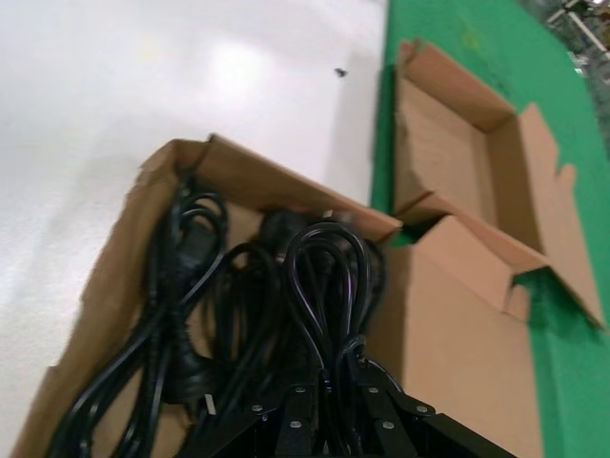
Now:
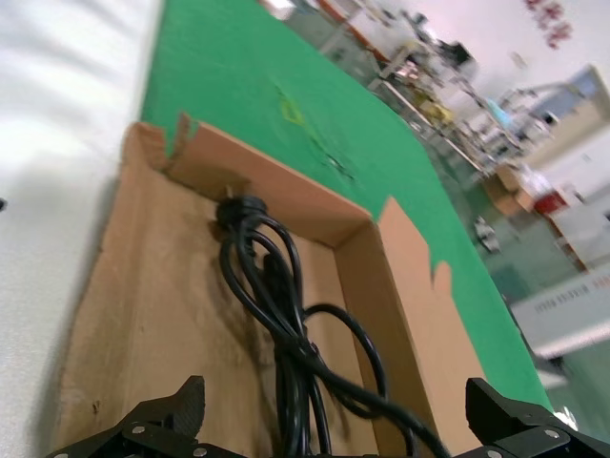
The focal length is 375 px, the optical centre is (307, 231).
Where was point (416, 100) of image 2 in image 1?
[607, 36]
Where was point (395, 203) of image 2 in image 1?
[536, 109]
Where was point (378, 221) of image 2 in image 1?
[521, 115]
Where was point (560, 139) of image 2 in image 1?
out of view
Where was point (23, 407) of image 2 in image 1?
[359, 147]
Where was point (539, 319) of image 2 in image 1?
out of view
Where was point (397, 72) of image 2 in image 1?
[589, 1]
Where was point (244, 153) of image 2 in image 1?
[447, 60]
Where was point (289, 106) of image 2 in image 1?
[469, 36]
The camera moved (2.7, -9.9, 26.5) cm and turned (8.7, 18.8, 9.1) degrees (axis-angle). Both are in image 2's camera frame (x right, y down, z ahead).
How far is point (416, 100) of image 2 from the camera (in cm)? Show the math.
Same point in image 1: (607, 36)
Lens distortion: small
Corrected for the turn = (607, 36) rotated by (-8.7, -18.8, -9.1) degrees = (410, 101)
Parallax in x = 410 − 416 = -6 px, too small to triangulate
Depth by eye ≈ 425.1 cm
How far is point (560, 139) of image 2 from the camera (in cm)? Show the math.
Same point in image 1: out of view, so can't triangulate
Depth by eye ≈ 567.1 cm
